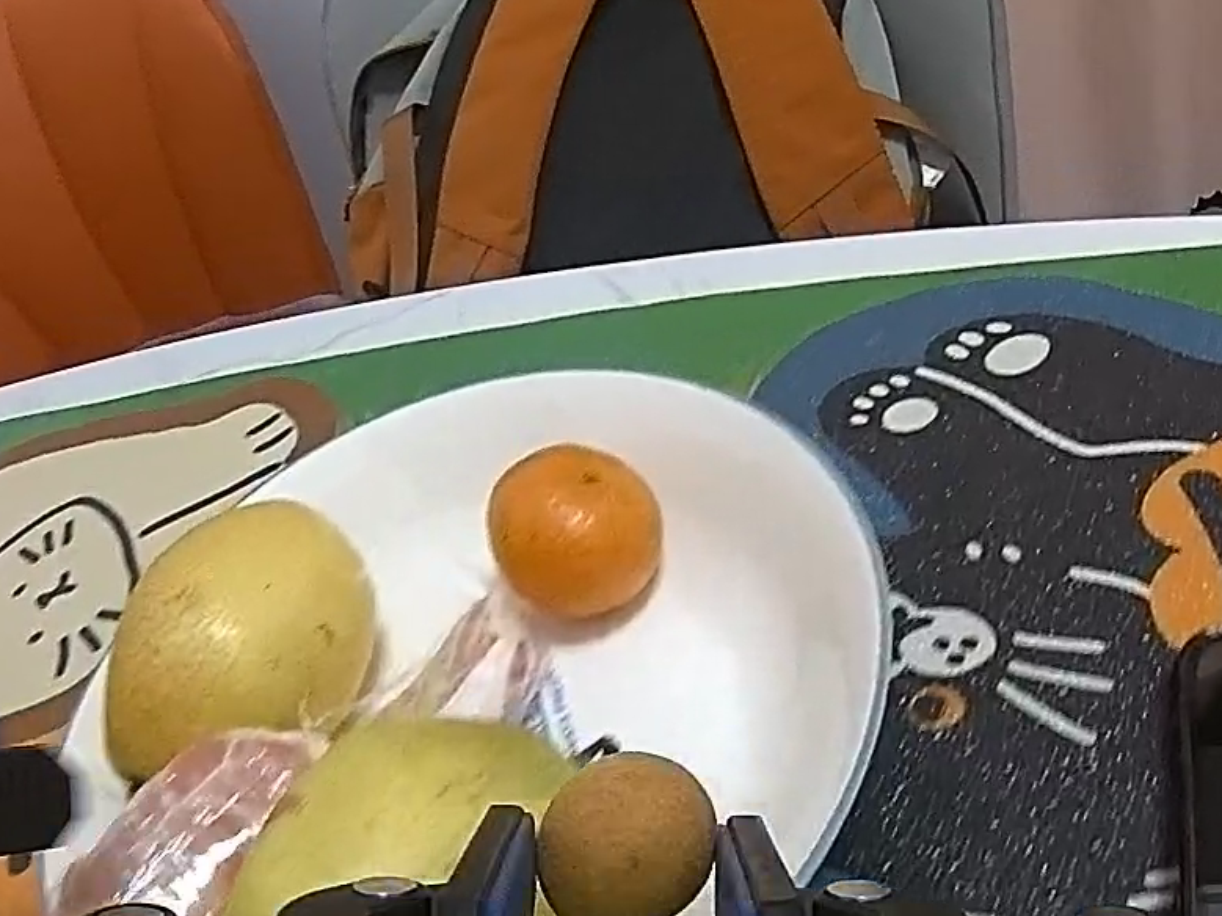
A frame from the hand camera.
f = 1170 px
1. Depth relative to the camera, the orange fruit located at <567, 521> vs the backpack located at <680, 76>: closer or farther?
closer
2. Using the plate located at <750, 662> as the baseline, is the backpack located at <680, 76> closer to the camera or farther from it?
farther
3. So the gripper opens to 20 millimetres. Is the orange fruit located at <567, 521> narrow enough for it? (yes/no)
no
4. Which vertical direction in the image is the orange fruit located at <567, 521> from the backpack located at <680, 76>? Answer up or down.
down
